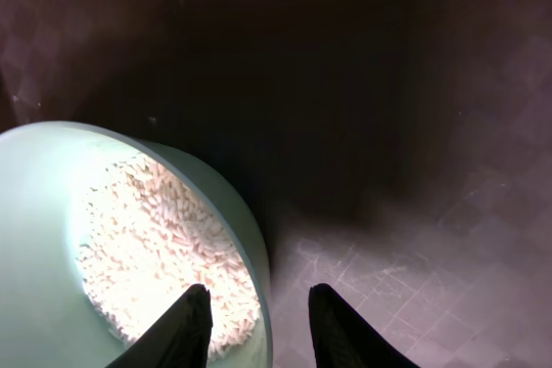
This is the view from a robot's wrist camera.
If the end effector wanted to touch the pale mint-green bowl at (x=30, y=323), how should it shift along each of its own axes in millimeters?
left 90; down 36; forward 23

